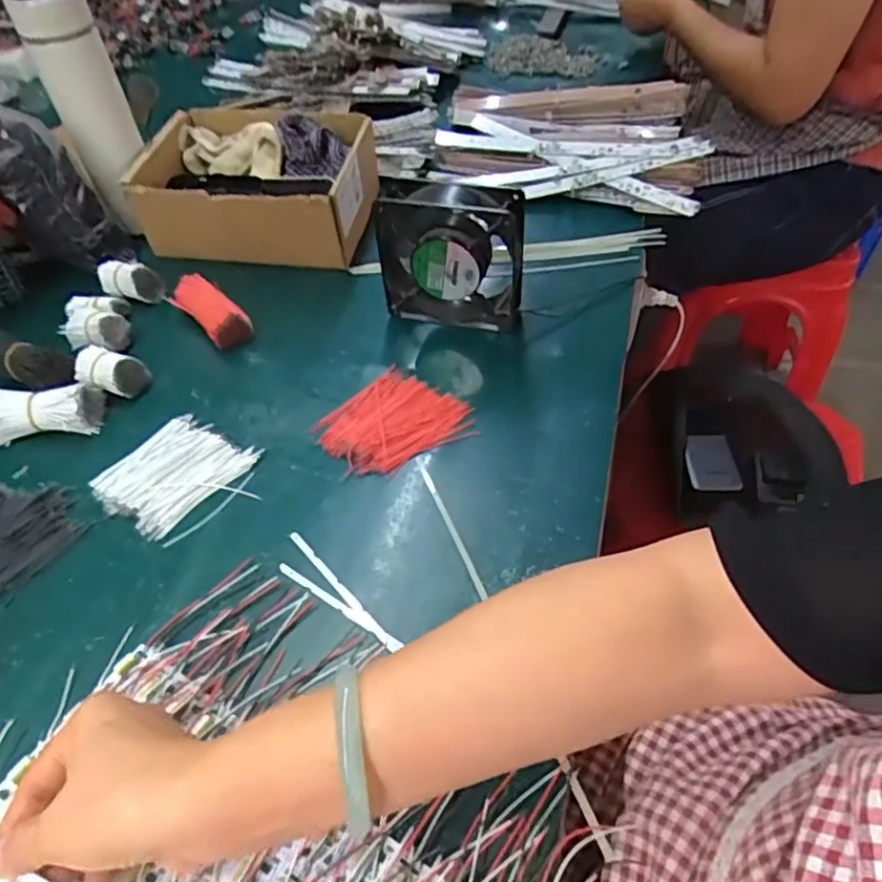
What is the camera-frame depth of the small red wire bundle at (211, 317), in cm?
60.1
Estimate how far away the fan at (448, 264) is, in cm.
55.9
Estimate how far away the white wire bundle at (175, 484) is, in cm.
49.1
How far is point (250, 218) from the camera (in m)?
0.647
